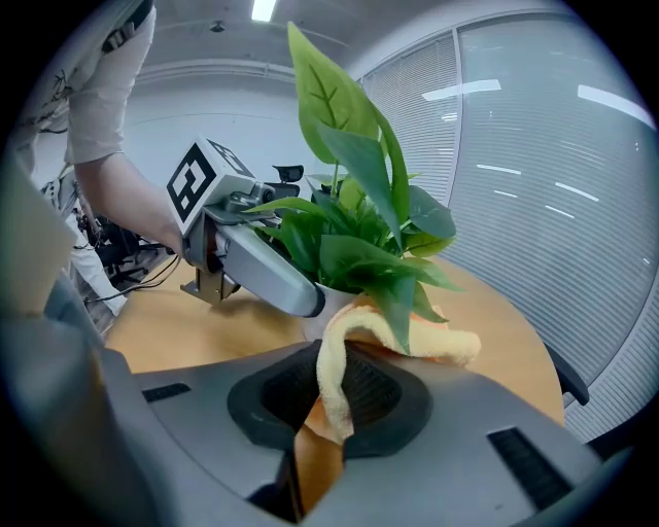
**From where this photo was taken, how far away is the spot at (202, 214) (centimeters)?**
10.1 cm

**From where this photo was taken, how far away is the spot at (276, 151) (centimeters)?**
201.0 cm

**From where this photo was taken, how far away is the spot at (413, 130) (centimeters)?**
78.7 cm

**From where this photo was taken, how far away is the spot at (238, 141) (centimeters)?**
176.5 cm

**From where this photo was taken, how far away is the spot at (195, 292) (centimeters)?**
15.2 cm

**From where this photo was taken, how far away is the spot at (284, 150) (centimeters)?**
204.1 cm

